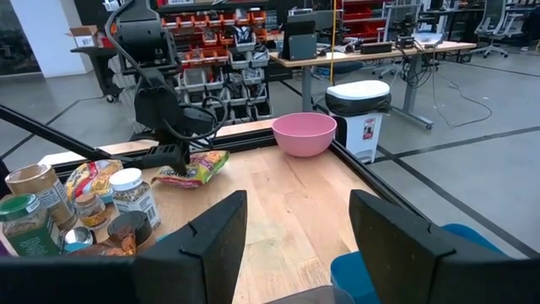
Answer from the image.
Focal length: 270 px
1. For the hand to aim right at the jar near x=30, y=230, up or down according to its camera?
down
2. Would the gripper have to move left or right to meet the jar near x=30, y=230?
left
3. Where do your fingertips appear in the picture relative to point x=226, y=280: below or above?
above
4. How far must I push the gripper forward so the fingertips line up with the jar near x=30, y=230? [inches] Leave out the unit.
8.1
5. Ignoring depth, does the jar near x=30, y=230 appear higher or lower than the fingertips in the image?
lower
